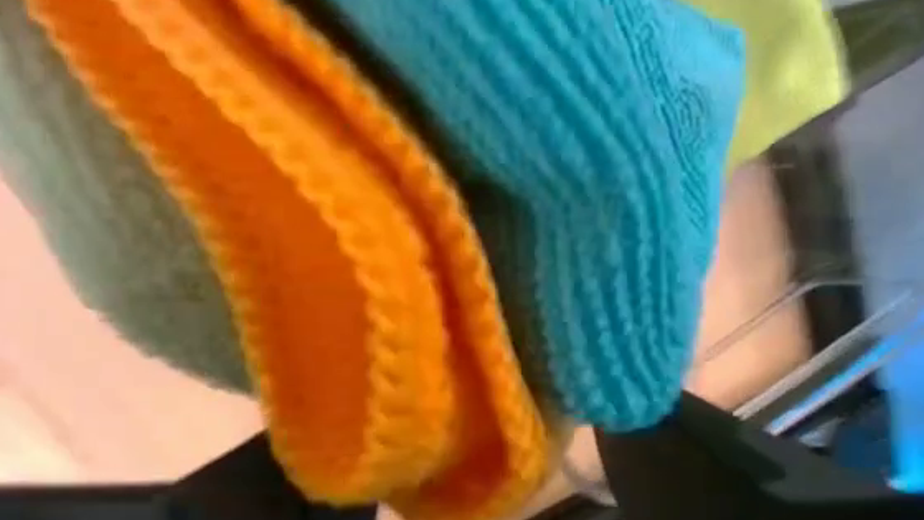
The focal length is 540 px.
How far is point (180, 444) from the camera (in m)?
0.235
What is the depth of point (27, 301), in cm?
20.4
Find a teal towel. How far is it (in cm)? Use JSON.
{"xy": [576, 85], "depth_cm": 5.8}
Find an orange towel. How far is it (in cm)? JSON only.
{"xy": [312, 189], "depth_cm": 5.5}
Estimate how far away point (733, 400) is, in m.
0.287
